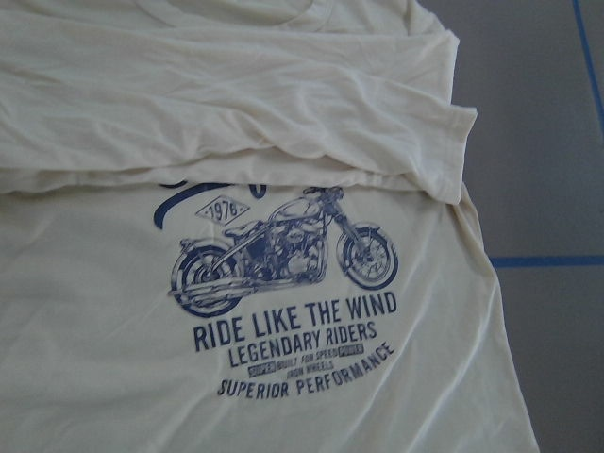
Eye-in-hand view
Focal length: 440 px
(1) How big is the depth gap between pixel (524, 359) and pixel (236, 277) in centimeters?
Solution: 6.9
(2) If I'm looking through this camera, how far away is pixel (489, 432) in centimeters?
Solution: 34.4
(3) Is it pixel (134, 393) or pixel (458, 398) that's farther from the camera?
Solution: pixel (458, 398)
(4) Range to pixel (205, 211) in centimeters?
Solution: 30.8
(5) I want to know how far pixel (335, 176) is from the camera. I need it in centimeters.
Solution: 35.0
